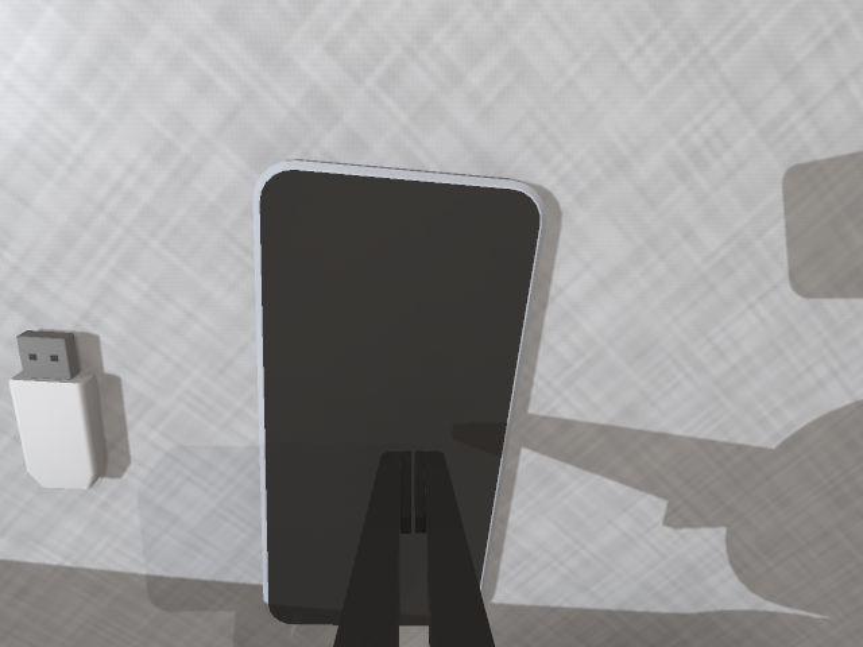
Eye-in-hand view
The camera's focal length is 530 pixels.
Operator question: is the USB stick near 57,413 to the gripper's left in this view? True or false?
True.
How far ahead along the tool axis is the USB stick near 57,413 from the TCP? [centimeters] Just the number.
1.8
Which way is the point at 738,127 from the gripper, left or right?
right
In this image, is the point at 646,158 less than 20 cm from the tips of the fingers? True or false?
True.
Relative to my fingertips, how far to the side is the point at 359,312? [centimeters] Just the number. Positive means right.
-1.3
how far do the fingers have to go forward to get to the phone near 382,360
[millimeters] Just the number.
20
